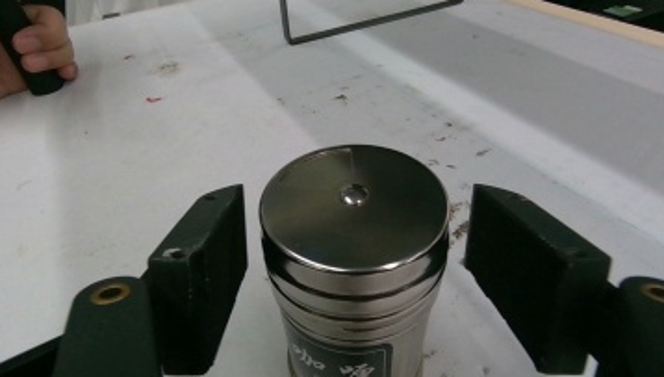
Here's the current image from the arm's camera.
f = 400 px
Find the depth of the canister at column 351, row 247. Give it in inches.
3.0
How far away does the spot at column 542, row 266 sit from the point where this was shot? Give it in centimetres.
7.3
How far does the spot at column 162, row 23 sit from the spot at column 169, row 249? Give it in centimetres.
42.8
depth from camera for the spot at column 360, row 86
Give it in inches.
11.6
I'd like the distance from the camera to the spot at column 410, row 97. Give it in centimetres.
27.8
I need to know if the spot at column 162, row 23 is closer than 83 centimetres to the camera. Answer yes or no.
yes
